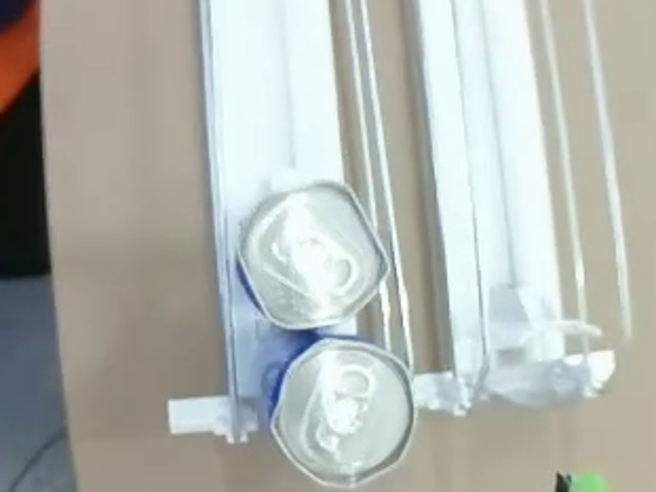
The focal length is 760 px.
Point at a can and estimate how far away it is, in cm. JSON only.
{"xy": [309, 250], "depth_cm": 25.7}
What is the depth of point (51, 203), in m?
0.381
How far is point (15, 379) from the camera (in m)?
1.244
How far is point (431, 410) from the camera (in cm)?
40.7
